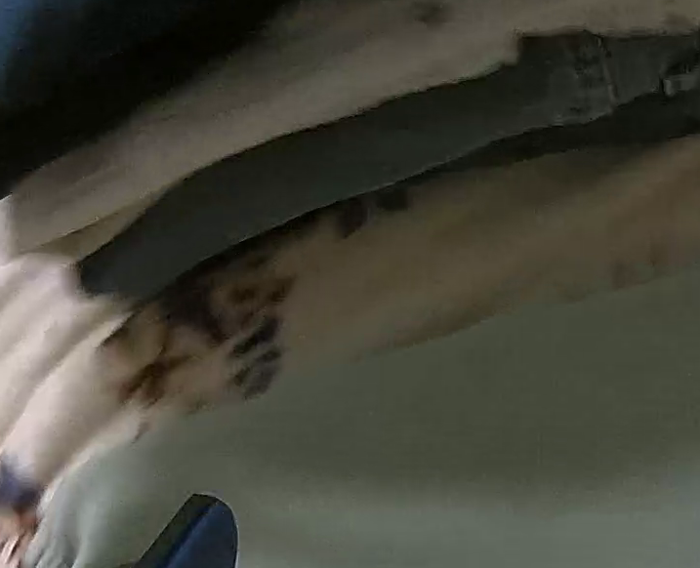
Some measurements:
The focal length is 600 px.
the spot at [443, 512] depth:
230 mm.
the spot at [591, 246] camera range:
245 mm.
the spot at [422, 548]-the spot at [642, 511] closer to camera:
The spot at [642, 511].
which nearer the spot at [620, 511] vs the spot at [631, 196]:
The spot at [620, 511].
